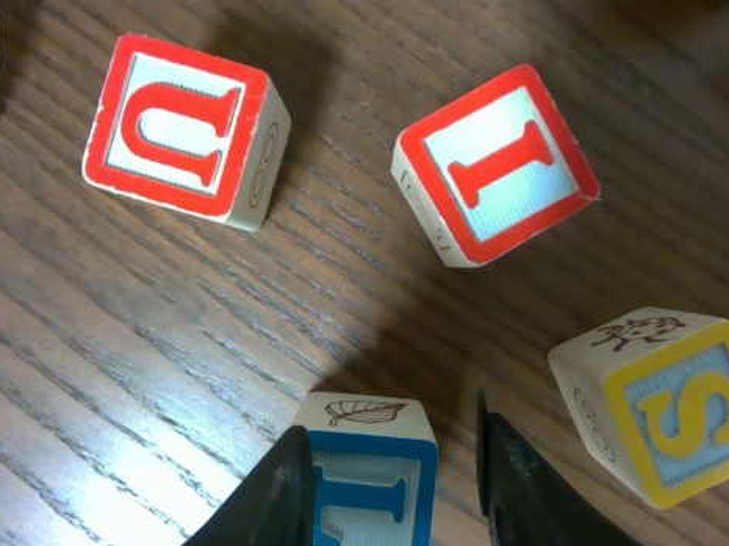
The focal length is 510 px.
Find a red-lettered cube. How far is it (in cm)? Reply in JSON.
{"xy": [490, 169], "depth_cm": 9.7}
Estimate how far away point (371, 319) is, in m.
0.13
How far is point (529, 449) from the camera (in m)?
0.08
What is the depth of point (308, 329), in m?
0.13
